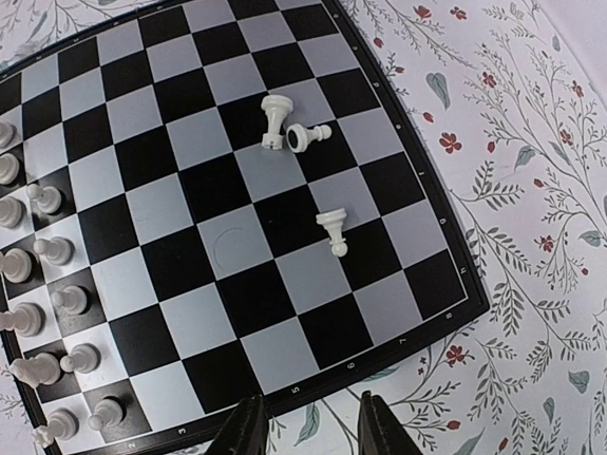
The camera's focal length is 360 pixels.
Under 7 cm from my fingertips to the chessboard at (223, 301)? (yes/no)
no
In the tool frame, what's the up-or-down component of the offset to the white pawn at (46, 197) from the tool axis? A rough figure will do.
up 3 cm
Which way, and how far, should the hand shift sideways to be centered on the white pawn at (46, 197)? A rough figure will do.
left 14 cm
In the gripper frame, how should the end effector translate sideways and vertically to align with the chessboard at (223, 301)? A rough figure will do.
left 4 cm, down 2 cm
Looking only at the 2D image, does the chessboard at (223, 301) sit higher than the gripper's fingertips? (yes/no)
yes
